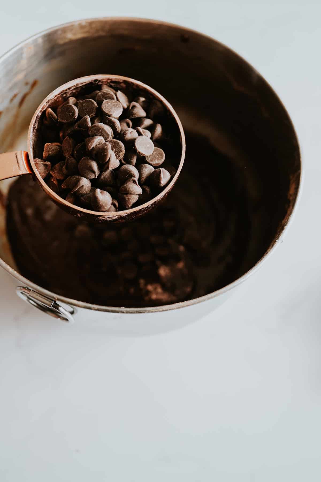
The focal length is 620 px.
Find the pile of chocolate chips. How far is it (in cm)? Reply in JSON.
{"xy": [106, 150], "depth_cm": 33.7}
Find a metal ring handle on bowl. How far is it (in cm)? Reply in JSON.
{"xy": [46, 304], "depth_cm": 33.4}
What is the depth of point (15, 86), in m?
0.39
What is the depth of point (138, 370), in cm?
40.8
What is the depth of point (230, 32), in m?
0.47
